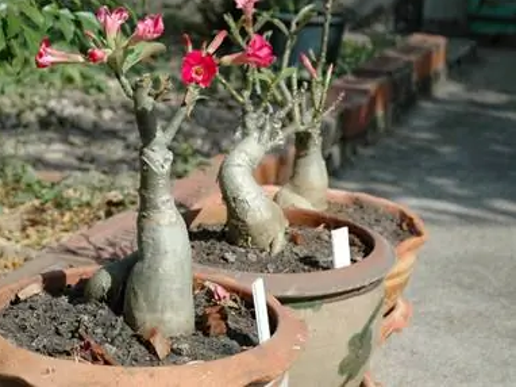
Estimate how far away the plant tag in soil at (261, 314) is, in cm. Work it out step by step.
Edges: (257, 278), (265, 341)
Actual size: about 14.1 cm
Size in pixels = sqrt((265 - 257)^2 + (341 - 278)^2) = 64 px
Focal length: about 1140 px
Depth = focal length * actual size / size in pixels = 1140 * 14.1 / 64 = 251.2 cm
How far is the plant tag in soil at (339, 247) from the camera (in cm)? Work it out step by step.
Edges: (339, 228), (342, 267)
Actual size: about 10.9 cm
Size in pixels = sqrt((342 - 339)^2 + (267 - 228)^2) = 39 px
Depth = focal length * actual size / size in pixels = 1140 * 10.9 / 39 = 318.6 cm
